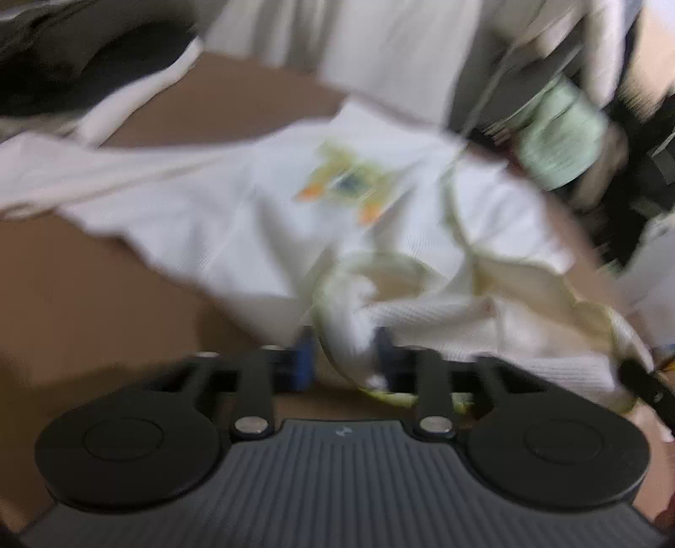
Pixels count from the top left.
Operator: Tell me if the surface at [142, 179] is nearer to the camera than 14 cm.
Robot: Nope
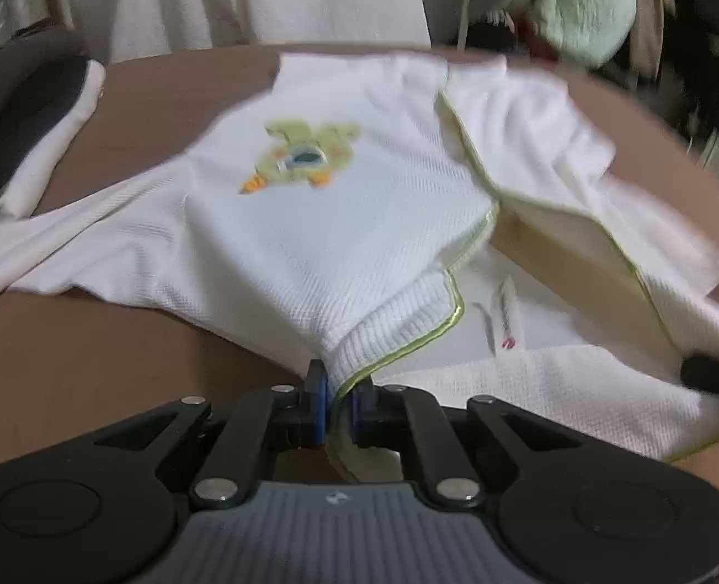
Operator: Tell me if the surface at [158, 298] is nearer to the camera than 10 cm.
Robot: Nope
